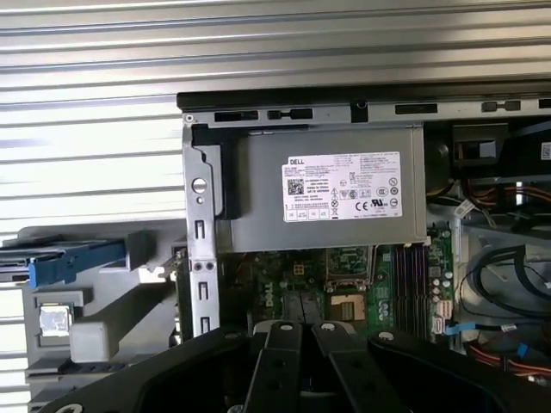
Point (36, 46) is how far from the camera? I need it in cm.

Looks like 36.8cm.

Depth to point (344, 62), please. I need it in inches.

Estimated at 14.6in.

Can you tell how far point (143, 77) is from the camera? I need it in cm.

Roughly 37.0cm from the viewpoint.

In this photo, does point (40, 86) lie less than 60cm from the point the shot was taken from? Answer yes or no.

yes

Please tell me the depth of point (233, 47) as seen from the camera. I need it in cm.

Its depth is about 36.9cm.

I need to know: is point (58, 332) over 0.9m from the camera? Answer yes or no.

no

